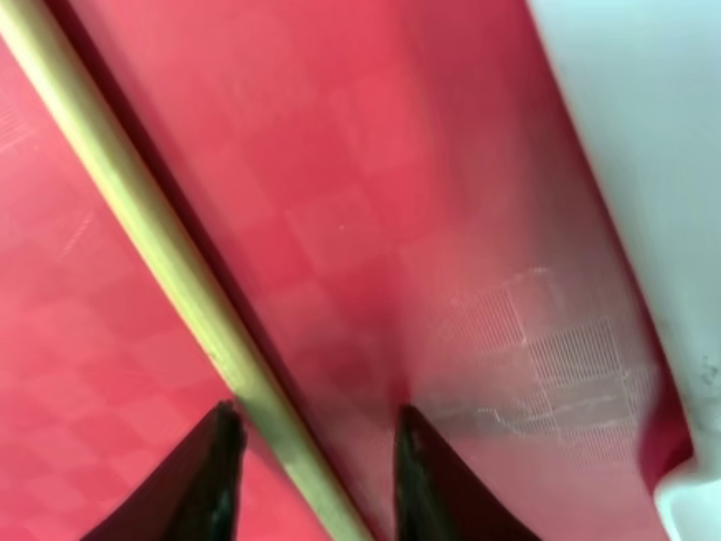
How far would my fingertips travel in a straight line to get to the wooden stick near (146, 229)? Roughly 4.7 cm
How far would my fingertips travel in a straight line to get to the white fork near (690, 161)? Roughly 7.0 cm
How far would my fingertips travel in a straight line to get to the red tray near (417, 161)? Roughly 5.2 cm
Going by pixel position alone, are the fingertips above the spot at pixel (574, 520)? Yes
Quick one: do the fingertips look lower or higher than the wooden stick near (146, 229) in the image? Lower
